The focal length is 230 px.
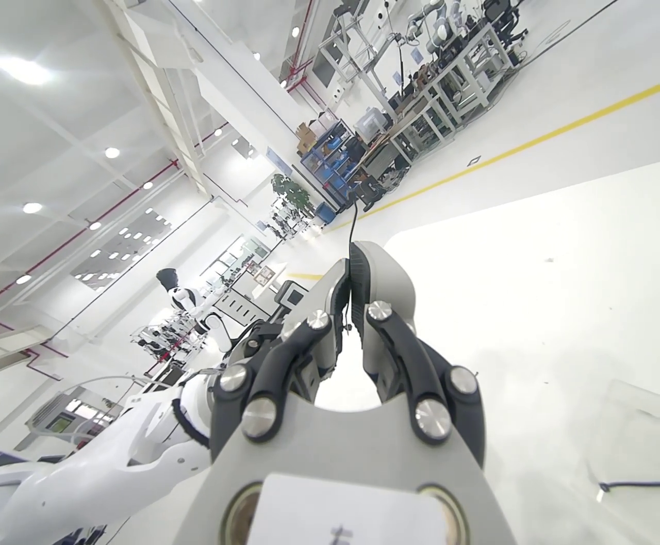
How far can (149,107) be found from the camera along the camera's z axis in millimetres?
4769

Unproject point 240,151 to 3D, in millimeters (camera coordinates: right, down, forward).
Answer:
(-3162, -2976, 6607)

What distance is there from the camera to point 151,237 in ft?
19.66

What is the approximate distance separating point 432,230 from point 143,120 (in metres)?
7.07

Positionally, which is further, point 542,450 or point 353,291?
point 542,450

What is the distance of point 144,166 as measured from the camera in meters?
5.78

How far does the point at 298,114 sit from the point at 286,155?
0.93m

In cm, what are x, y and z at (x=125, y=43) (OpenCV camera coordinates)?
(-377.3, -355.2, 382.0)

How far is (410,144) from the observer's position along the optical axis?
13.658 feet

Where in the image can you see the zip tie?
(353,222)

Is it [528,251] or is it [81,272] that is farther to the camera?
[81,272]

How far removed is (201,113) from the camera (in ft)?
18.23

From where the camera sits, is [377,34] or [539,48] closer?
[539,48]

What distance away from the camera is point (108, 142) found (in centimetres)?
464.9

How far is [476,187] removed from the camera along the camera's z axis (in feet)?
6.92

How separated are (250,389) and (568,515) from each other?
0.29 m

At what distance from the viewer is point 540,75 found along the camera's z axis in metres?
2.75

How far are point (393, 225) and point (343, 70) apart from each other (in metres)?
3.13
